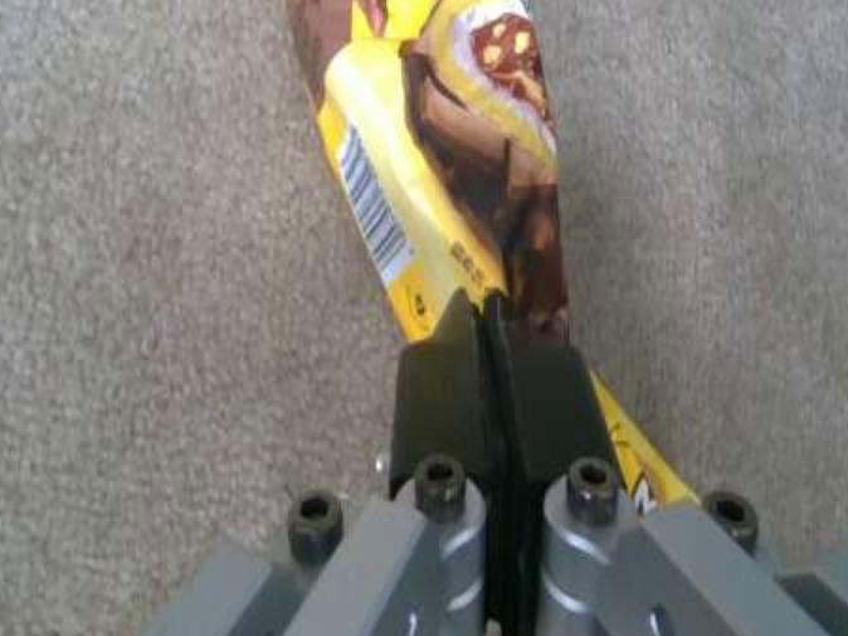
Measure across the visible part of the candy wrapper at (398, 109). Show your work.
Real size ~ 6.3 cm
Edge pixels: (318, 128), (544, 76)
Size in the image = sqrt((544 - 318)**2 + (128 - 76)**2) = 232 px
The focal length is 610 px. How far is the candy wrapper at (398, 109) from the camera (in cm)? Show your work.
Distance from the camera = focal length * real size / size in the image = 610 * 6.3 / 232 = 16.6 cm
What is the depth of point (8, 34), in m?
0.17
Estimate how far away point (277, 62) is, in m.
0.19
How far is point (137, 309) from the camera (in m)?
0.17
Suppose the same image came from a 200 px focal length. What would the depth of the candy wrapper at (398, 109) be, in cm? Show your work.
Distance from the camera = focal length * real size / size in the image = 200 * 6.3 / 232 = 5.4 cm
